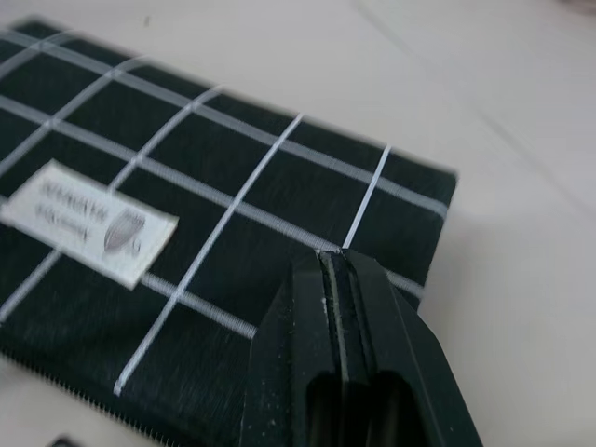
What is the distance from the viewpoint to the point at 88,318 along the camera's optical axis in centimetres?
10.6

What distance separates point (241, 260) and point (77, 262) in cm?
5.1

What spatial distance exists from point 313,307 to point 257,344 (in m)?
0.012

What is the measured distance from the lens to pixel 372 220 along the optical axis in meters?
0.131

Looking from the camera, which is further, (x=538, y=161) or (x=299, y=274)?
(x=538, y=161)

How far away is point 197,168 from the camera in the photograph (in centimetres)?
13.6

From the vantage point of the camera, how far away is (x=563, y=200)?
0.190 m

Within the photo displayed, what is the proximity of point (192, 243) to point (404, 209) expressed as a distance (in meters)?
0.076

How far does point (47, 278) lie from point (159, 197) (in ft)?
0.137

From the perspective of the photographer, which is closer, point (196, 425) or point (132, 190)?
point (196, 425)

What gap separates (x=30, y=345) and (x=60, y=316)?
11mm

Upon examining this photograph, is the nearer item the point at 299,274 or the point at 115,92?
the point at 299,274

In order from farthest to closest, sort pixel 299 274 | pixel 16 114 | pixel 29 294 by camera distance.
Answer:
1. pixel 16 114
2. pixel 29 294
3. pixel 299 274

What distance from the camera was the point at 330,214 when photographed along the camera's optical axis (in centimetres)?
12.9

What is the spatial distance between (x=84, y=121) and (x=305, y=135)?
9.5 centimetres

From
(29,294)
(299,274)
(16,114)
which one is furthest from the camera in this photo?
(16,114)

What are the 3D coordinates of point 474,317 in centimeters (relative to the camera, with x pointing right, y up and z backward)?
(7.1, -3.7, -14.3)

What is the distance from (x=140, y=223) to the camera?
0.121 m

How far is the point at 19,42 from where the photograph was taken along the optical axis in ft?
0.579

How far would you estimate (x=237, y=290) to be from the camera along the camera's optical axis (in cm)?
11.2

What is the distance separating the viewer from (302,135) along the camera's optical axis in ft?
0.486

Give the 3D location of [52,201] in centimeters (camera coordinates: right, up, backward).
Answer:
(-8.3, 0.8, -12.5)

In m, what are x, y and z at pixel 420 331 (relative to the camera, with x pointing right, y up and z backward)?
(0.024, -0.020, -0.069)
